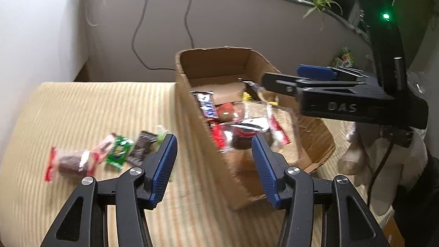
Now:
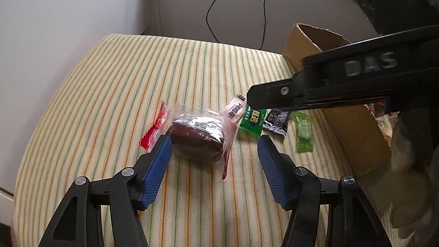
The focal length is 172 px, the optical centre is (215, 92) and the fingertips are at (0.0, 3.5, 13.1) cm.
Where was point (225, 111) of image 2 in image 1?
[98, 148]
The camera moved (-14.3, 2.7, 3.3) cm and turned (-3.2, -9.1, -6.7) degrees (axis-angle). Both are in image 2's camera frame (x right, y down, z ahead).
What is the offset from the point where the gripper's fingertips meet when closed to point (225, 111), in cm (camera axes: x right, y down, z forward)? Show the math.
Match in image 1: (98, 148)
Lens distortion: too large to triangulate
Estimated depth ≈ 17.8 cm
Right of the camera = (x − centre x) × depth ÷ focal length = (225 − 215) × 17.8 ÷ 172 = 1.0 cm
Down from the camera = (y − centre y) × depth ÷ focal length = (111 − 92) × 17.8 ÷ 172 = 2.0 cm
Offset = (right, down, depth) − fingertips = (1.0, 2.0, 17.8) − (0.0, 3.5, 13.1) = (1.0, -1.5, 4.7) cm
If I closed now, would that point be between the fingertips? no
